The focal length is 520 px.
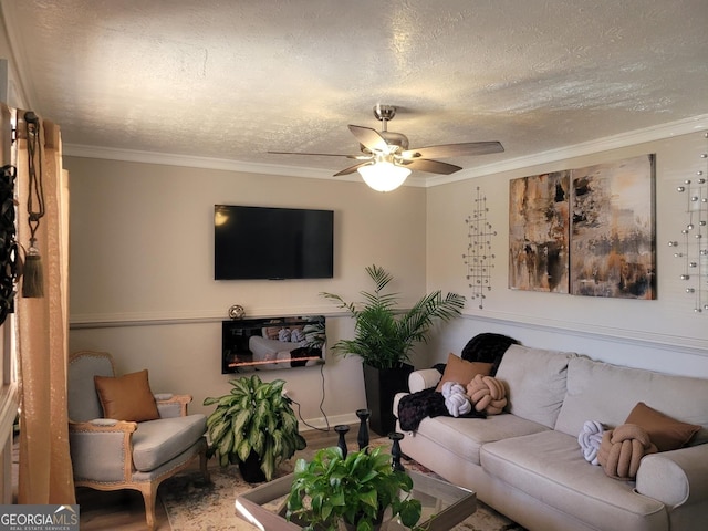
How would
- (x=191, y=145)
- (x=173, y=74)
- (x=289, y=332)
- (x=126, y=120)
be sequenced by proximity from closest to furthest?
(x=173, y=74) < (x=126, y=120) < (x=191, y=145) < (x=289, y=332)

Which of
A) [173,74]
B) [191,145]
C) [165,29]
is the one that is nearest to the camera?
[165,29]

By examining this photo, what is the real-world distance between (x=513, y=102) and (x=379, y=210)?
8.10 feet

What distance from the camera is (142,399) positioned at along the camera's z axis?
11.9 feet

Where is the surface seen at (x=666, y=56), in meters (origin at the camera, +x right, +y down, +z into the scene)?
(1.33, -0.88, 2.19)

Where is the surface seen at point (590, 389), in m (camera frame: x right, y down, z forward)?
(1.54, 0.81, 3.37)

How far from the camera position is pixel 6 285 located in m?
1.50

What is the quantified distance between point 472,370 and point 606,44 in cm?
262

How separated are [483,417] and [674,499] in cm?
141

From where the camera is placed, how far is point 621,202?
11.6ft

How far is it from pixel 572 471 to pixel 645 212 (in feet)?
5.73

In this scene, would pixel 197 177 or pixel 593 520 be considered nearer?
pixel 593 520

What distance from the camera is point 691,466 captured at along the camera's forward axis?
2432mm

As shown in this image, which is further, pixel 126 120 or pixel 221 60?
pixel 126 120

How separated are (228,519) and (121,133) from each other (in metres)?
2.63

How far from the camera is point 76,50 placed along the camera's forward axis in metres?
2.13

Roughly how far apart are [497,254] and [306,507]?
286cm

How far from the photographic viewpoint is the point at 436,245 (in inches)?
210

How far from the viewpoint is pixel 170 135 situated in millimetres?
3598

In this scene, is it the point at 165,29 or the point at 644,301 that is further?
the point at 644,301

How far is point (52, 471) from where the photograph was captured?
8.07ft

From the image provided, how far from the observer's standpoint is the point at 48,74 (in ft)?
7.89

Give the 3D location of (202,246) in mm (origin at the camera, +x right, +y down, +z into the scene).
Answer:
(-1288, -165, 4398)
